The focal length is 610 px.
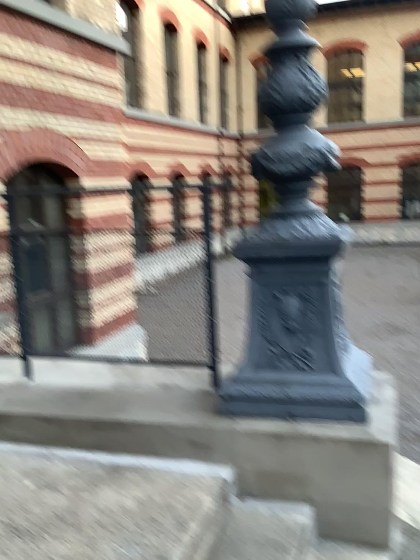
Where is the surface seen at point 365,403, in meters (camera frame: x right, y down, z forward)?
(0.64, 0.50, 2.49)

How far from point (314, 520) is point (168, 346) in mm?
1075

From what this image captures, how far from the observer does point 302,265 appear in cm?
256

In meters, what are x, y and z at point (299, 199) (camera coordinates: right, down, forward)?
(0.38, -0.34, 2.57)

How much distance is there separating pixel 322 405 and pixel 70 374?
139 cm

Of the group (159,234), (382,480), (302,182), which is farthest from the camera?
(159,234)

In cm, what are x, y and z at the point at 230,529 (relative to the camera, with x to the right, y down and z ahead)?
(8, 94, 228)

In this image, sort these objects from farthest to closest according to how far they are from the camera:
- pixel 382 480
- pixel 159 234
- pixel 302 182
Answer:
pixel 159 234
pixel 302 182
pixel 382 480

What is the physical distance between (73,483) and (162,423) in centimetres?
45

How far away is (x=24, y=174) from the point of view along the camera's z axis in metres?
3.08

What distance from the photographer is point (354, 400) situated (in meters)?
2.48

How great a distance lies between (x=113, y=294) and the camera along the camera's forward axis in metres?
3.07

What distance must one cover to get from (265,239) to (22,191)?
1.35m

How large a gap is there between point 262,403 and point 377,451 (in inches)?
19.6

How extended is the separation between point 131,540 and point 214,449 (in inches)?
25.1

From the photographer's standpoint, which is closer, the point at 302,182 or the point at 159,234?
the point at 302,182

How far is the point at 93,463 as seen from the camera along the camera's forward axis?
8.34 ft

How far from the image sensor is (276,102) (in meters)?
2.52

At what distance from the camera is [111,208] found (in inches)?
117

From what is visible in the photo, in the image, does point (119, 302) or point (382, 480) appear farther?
point (119, 302)

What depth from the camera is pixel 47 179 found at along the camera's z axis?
306 cm

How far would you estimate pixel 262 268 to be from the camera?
8.55 feet
